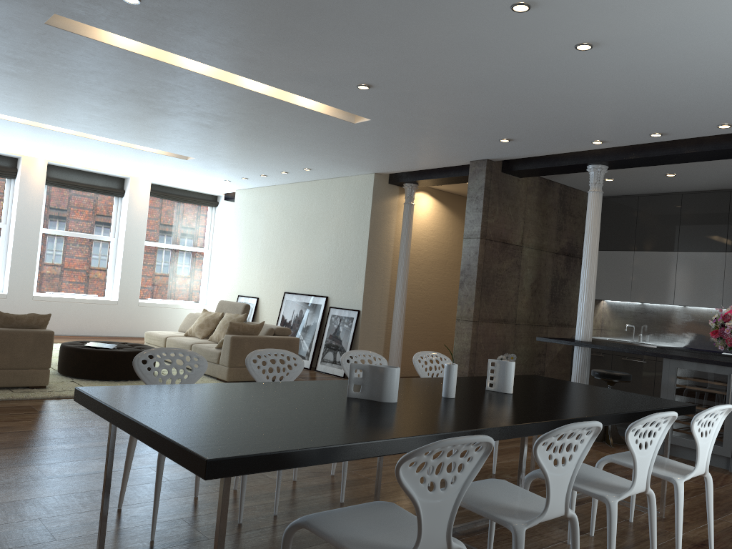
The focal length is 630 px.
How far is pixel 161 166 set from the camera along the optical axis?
34.2ft

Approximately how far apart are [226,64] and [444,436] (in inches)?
153

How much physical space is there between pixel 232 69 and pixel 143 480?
3308mm

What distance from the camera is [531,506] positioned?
2592 millimetres

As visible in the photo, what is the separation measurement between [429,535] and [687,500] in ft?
10.9

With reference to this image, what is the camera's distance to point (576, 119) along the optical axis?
5.77 meters

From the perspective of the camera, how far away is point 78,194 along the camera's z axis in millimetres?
11641

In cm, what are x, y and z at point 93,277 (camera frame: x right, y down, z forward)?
(-509, 5, 1183)

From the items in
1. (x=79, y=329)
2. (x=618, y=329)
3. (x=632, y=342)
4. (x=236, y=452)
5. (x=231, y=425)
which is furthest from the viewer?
(x=79, y=329)

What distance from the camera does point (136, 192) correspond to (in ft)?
39.3

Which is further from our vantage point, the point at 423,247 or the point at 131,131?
the point at 423,247

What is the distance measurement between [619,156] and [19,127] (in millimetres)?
7477

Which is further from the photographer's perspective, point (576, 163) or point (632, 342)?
point (632, 342)

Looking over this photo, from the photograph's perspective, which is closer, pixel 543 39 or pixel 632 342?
pixel 543 39

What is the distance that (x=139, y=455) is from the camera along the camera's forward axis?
4.30 m

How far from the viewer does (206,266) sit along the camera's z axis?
1334 centimetres

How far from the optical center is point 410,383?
3.76 meters

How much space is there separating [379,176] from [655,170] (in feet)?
12.1

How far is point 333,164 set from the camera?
8863 millimetres

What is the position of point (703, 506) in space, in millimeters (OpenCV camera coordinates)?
(2307, 1588, 4339)

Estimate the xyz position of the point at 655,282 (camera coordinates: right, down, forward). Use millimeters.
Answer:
(3979, 113, 8703)

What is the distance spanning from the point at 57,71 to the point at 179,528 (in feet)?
14.8

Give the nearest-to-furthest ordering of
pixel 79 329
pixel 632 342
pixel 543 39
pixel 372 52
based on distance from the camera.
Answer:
pixel 543 39 < pixel 372 52 < pixel 632 342 < pixel 79 329
